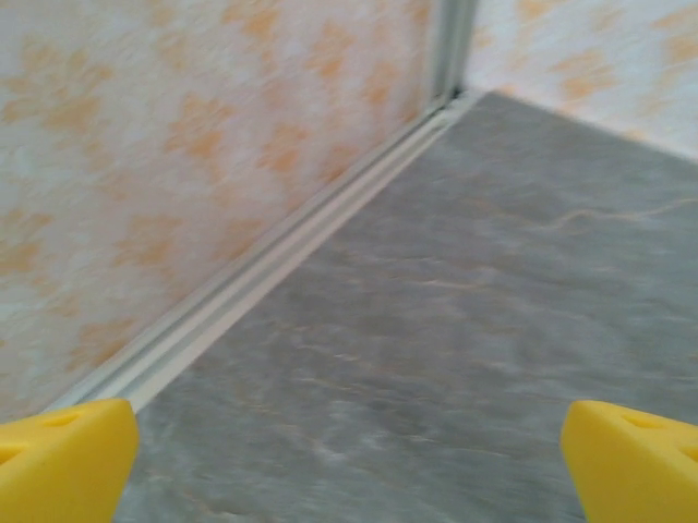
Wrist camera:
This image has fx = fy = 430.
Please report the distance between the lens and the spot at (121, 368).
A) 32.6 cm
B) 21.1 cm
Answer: A
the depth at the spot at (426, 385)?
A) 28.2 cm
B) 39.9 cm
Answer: A
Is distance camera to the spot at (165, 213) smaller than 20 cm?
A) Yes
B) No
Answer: B
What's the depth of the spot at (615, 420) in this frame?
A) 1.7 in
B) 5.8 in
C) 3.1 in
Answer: C
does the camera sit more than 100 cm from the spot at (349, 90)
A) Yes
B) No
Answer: B
